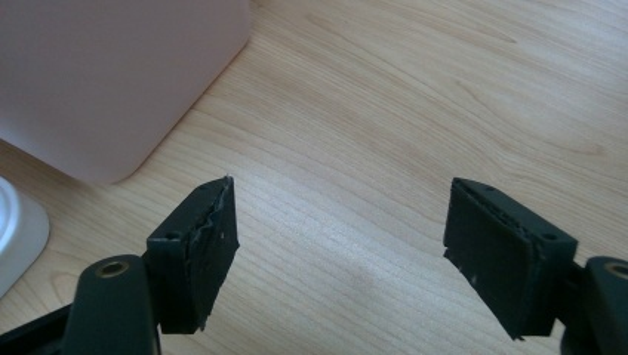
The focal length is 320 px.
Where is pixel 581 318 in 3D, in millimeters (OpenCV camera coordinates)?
(51, 27, 61)

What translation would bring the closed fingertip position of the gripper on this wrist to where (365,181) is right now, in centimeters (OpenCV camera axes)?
(2.1, -0.4, 7.3)

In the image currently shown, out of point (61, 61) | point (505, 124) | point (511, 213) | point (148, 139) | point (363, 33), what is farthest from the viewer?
point (363, 33)

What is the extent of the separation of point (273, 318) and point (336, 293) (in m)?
0.03

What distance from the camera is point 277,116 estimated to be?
0.659 feet

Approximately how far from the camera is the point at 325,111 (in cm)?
20.3

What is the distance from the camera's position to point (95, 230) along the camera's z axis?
0.17 metres

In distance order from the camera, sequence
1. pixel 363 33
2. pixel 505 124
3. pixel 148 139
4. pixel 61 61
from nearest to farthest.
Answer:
1. pixel 61 61
2. pixel 148 139
3. pixel 505 124
4. pixel 363 33

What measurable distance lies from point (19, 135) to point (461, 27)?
0.875ft

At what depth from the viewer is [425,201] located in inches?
7.16

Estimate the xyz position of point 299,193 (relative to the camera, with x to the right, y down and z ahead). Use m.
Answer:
(-0.008, 0.009, 0.182)

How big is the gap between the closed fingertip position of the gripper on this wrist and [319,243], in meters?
0.07

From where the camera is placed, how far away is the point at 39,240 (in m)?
0.16

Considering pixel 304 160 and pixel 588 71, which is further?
pixel 588 71

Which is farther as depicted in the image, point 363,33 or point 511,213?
point 363,33

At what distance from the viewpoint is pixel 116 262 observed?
68 millimetres

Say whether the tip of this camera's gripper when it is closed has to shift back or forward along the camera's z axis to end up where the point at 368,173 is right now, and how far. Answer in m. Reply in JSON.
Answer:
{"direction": "forward", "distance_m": 0.075}

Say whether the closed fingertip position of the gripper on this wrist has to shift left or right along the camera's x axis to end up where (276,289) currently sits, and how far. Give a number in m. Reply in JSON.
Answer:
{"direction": "left", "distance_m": 0.028}

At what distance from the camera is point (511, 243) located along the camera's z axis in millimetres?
69

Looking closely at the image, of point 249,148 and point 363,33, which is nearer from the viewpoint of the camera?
point 249,148

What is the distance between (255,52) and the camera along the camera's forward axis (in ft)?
0.72

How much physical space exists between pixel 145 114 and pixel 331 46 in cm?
12.8

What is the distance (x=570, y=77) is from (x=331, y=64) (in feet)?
0.54

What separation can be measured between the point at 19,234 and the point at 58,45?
0.09 m

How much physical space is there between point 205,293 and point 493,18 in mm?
272

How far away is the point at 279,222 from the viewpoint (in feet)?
0.57

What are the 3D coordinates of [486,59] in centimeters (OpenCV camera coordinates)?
(12.1, -8.2, 22.3)
